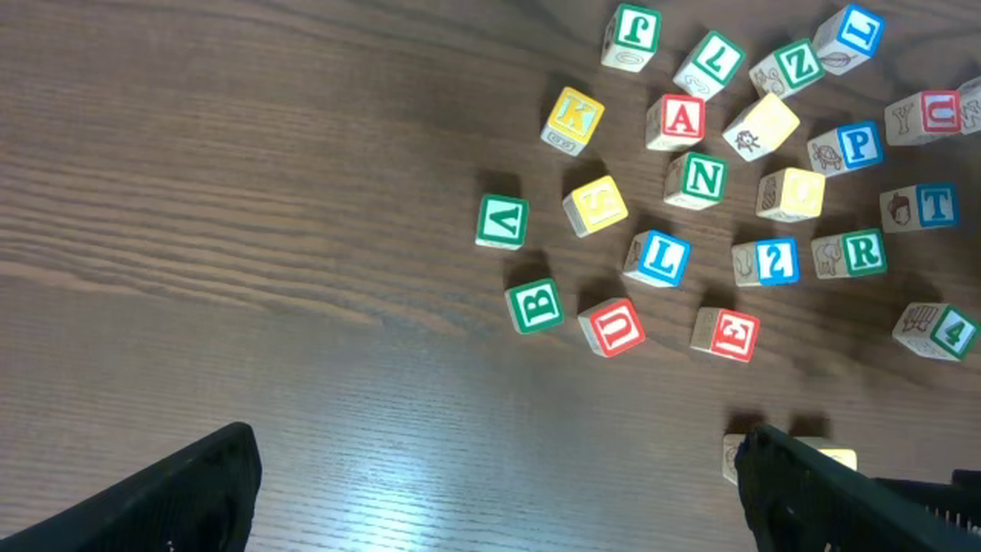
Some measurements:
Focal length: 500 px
[request] Scanning the picture right to left like Arabic text, which would you reach first, the yellow block seen at (771, 120) or the red-lettered cube seen at (610, 322)?
[reply] The yellow block.
[request] In a coordinate system for this image where y increases upward, would the yellow block seen at (771, 120) get a higher y value than the yellow cube seen at (593, 204)?
[reply] Yes.
[request] Which would a vertical shutter slit moving right-to-left across the frame expose last, the yellow block seen at (771, 120) or the yellow cube seen at (593, 204)?
[reply] The yellow cube.
[request] Which of the gripper's sides, left or right, faces away from the red-lettered cube seen at (610, 322) from the wrist camera's view?
[reply] Left.
